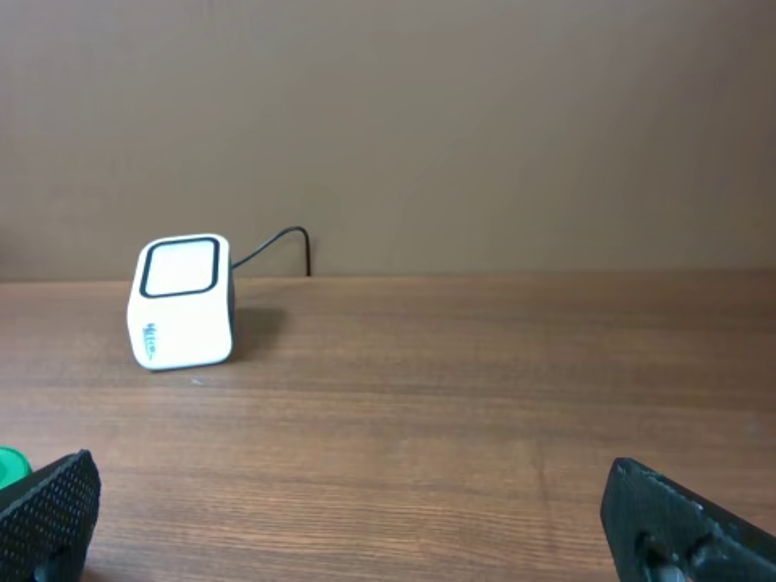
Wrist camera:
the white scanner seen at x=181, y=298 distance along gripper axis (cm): 34.8
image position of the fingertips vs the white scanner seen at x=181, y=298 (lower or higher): lower
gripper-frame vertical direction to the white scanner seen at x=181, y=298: down
